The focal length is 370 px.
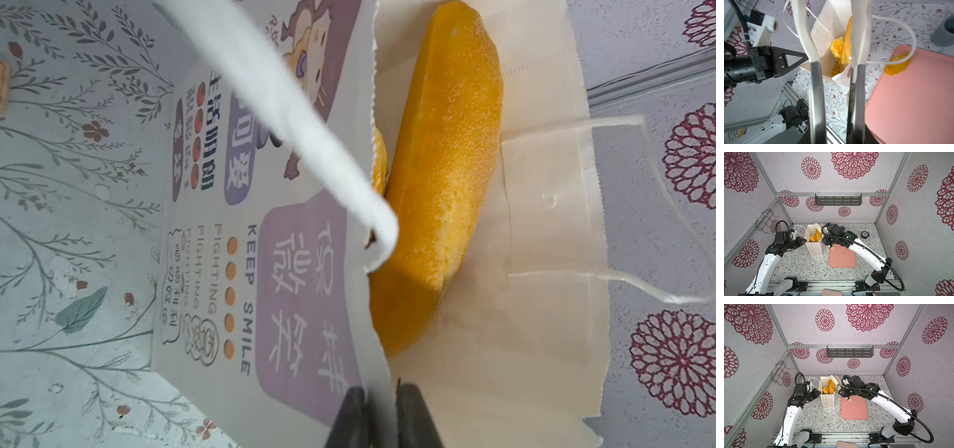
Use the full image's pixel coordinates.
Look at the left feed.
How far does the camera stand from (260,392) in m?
0.148

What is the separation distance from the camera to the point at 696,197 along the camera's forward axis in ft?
2.166

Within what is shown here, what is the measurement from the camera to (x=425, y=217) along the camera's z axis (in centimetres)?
17.5

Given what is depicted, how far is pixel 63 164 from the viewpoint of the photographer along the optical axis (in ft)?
0.941

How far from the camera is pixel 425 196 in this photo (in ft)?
0.567

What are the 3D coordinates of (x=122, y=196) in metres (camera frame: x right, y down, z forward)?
(-0.181, -0.022, 0.306)

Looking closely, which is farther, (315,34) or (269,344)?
(269,344)

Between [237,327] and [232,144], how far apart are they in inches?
3.17

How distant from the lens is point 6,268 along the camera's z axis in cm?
26.5

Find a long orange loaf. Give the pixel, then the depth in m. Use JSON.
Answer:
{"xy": [444, 167], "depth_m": 0.170}

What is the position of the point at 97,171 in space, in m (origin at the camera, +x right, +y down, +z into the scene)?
(-0.195, -0.038, 0.298)

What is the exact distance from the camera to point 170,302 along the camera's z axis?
0.275m

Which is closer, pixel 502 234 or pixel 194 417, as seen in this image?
pixel 502 234

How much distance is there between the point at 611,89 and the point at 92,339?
984 mm

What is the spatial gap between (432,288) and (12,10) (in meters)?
0.345

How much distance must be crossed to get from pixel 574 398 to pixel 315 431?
0.392 feet

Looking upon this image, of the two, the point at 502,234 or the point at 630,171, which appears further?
the point at 630,171

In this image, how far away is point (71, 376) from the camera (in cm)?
27.8
